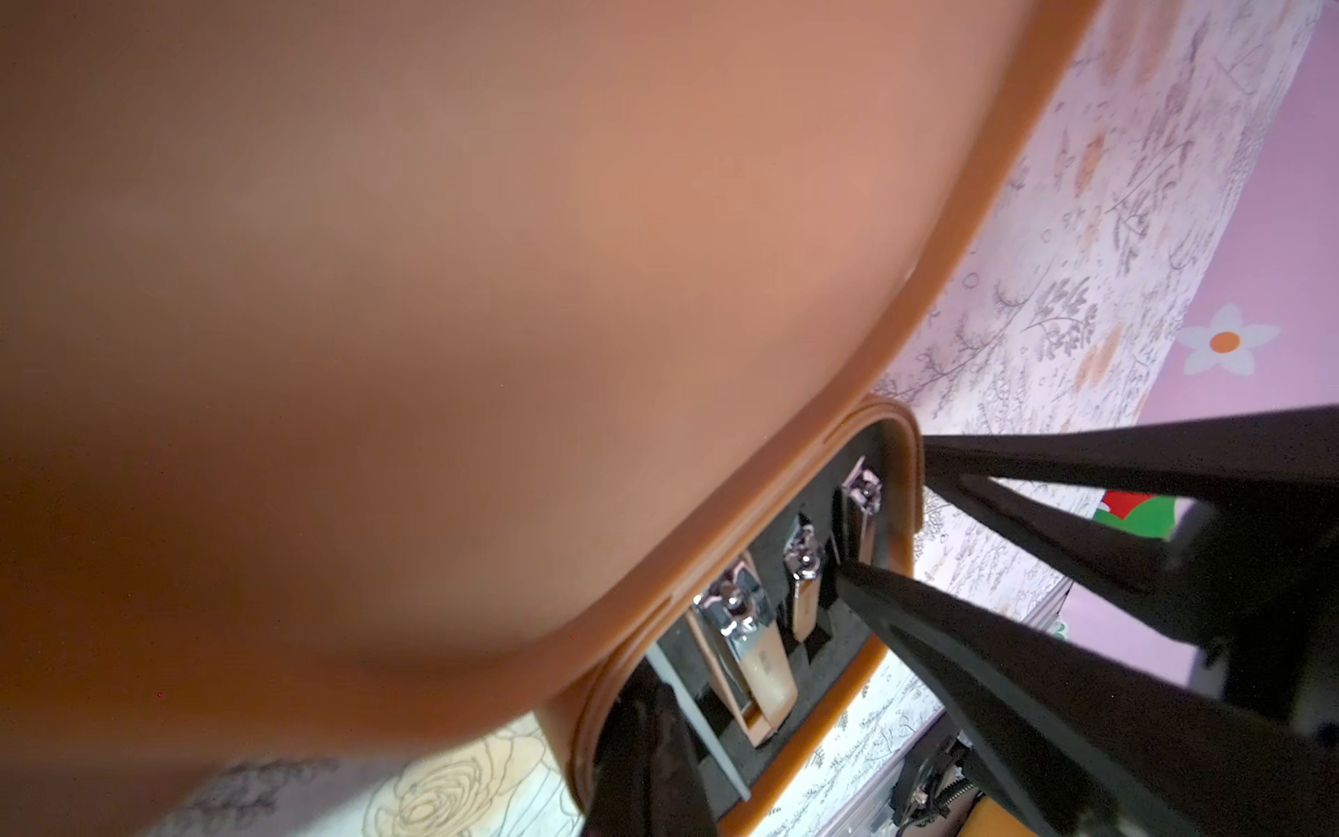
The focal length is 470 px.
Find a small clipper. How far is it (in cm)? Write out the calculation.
Pixel: (802, 556)
Opposite edges: (800, 515), (806, 637)
Apparent size = √((806 − 800)² + (637 − 515)²) = 122 px
Physical size ≈ 3.3 cm
Distance from the camera = focal length × physical size ÷ apparent size = 470 × 3.3 ÷ 122 = 12.7 cm
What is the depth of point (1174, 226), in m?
0.265
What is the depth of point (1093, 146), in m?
0.165
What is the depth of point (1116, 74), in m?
0.157
